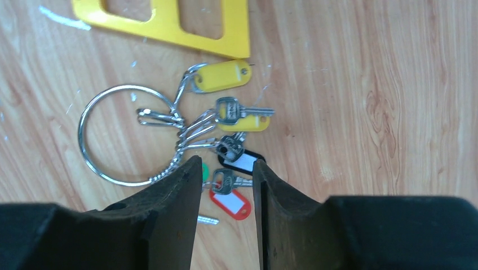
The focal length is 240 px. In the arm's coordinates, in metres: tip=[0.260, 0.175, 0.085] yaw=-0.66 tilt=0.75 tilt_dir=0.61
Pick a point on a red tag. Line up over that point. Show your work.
Red tag: at (230, 202)
Going straight down, the gripper lands at: (210, 141)
Error right in the picture ~ 0.018 m
Error up in the picture ~ -0.062 m
Picture right, in the arm's axes = (cos(yaw), sin(yaw)) = (cos(-0.66), sin(-0.66)) = (0.790, -0.613)
Picture up, in the arm's axes = (-sin(yaw), cos(yaw)) = (0.613, 0.790)
Move = error right * picture right + error up * picture up = 0.018 * (0.790, -0.613) + (-0.062) * (0.613, 0.790) = (-0.024, -0.060) m
Goal = tip + move = (0.260, 0.175) + (-0.024, -0.060) = (0.236, 0.115) m
Length of the move = sqrt((-0.024)**2 + (-0.060)**2) = 0.065 m
Lined up before moving (within 0.02 m)? 0.065 >= 0.02, so no
